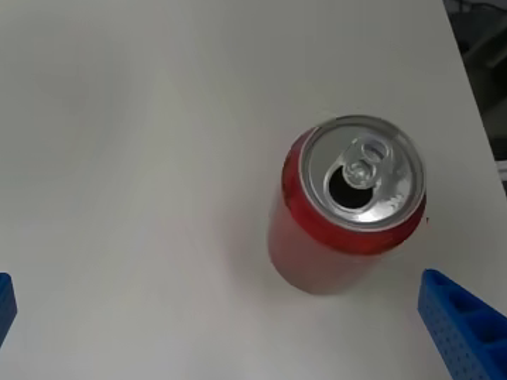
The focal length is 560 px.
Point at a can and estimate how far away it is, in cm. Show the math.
Location: (339, 198)
Edges: (294, 143), (382, 253)
Apparent span = √((382 - 294)² + (253 - 143)²) = 141 px
True span ≈ 6.1 cm
Depth = focal length · true span / apparent span = 560 · 6.1 / 141 = 24.2 cm
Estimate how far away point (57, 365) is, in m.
0.320
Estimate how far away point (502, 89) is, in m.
0.742
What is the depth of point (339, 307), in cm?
33.5
